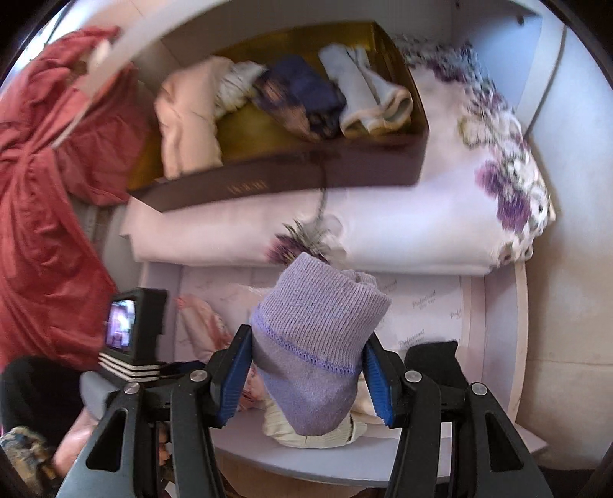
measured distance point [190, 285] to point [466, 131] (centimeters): 37.7
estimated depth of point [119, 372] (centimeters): 12.6
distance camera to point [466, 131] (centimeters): 15.4
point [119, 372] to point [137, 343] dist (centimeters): 3.3
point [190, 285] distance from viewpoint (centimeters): 30.2
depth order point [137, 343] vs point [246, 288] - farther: point [246, 288]
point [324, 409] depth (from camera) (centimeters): 10.5
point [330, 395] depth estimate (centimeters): 10.4
